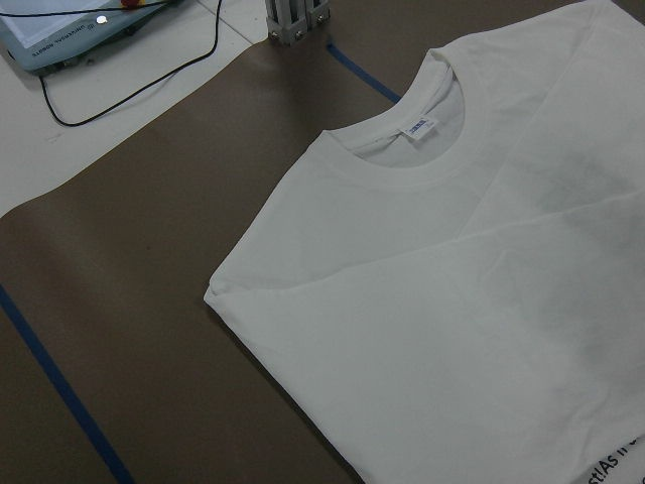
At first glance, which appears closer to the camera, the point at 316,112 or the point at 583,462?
the point at 583,462

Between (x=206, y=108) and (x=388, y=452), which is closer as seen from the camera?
(x=388, y=452)

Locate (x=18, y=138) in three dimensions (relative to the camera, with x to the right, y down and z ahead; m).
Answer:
(-0.401, -0.140, 0.615)

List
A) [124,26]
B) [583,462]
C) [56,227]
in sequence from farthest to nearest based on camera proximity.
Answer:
[124,26] → [56,227] → [583,462]

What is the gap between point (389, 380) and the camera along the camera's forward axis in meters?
0.358

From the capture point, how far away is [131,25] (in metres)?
0.675

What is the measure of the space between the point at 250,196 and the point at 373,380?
19.9 cm

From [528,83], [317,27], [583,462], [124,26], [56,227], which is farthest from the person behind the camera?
[124,26]

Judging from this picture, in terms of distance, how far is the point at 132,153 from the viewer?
464mm

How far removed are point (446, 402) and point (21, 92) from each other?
0.678m

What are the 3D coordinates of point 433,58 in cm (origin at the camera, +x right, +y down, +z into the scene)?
(11.7, -19.6, 49.3)

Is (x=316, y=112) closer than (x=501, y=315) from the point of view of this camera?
No

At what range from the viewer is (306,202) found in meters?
0.430

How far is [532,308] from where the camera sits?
375 mm

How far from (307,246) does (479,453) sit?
20.8cm

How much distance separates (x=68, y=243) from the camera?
42.6cm

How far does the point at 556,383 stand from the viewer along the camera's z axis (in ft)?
1.144

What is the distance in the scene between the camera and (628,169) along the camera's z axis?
42.4 centimetres

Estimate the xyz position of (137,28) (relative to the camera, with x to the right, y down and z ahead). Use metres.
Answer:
(-0.271, -0.316, 0.684)

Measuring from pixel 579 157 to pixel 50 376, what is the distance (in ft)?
1.629

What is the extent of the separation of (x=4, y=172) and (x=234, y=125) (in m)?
0.339

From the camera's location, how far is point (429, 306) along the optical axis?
1.250 feet

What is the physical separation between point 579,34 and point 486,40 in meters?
0.100
